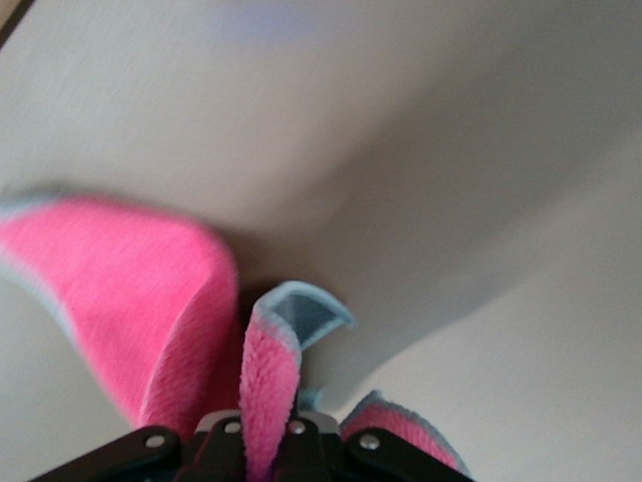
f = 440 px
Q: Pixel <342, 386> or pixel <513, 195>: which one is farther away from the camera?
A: pixel <342, 386>
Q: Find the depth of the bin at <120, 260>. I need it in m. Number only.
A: can't see any bin
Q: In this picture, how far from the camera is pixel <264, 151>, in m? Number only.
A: 0.183
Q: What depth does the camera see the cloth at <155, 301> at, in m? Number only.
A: 0.201
